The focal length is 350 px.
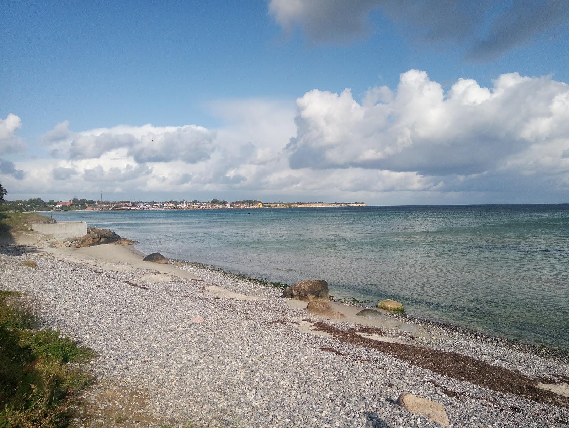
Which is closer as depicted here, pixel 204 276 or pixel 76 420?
pixel 76 420

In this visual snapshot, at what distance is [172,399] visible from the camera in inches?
338

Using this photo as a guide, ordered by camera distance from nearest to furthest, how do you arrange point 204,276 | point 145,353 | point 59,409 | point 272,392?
point 59,409, point 272,392, point 145,353, point 204,276

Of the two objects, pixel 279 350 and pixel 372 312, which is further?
pixel 372 312

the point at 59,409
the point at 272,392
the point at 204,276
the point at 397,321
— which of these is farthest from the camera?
the point at 204,276

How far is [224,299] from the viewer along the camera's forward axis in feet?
69.4

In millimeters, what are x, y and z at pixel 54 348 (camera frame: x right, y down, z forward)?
(-6493, 3797, 9773)

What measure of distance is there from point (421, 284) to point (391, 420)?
69.9 feet

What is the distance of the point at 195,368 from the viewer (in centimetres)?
1023

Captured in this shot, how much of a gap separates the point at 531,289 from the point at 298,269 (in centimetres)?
1926

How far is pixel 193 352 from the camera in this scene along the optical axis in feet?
37.2

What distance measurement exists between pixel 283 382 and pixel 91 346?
20.0 ft

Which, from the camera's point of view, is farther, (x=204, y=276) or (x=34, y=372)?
(x=204, y=276)

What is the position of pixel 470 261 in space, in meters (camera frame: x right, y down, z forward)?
(19.92, 5.11, 37.09)

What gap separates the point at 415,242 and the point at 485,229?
99.1ft

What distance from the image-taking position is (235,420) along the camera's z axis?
796cm

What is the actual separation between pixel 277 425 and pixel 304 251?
3913 centimetres

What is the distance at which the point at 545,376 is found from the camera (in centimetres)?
1262

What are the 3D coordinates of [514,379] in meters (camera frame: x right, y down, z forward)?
(8.04, 5.78, 12.08)

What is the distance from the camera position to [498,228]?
247 feet

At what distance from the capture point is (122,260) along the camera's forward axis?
36375 mm

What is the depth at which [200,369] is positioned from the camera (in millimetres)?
10234

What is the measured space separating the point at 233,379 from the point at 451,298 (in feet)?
62.5
